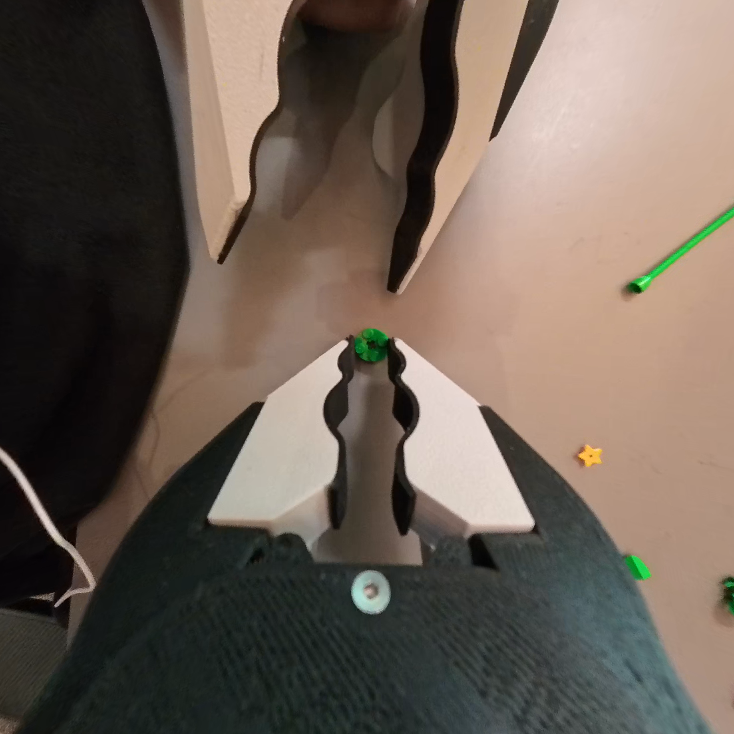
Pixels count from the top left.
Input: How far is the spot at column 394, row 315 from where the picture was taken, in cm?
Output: The spot at column 394, row 315 sits about 16.0 cm away.
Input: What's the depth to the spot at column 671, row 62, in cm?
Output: 13.8 cm from the camera.
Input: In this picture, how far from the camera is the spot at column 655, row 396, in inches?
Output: 5.8 in from the camera.
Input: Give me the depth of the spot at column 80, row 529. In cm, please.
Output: Close to 18.8 cm.
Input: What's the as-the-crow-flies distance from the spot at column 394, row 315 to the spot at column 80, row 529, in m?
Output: Somewhere around 0.216 m.
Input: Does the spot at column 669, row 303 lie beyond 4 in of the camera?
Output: yes
